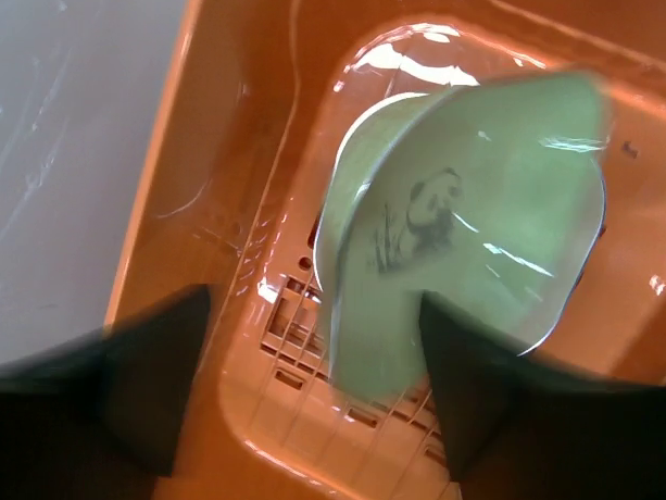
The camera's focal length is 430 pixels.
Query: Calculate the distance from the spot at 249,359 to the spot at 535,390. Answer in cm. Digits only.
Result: 29.5
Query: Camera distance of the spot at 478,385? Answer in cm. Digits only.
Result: 8.8
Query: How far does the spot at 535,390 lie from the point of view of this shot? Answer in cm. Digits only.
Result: 6.4
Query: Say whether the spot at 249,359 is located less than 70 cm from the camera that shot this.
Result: Yes.
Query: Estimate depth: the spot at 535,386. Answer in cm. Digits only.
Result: 6.7
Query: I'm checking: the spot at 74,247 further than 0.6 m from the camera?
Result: No.
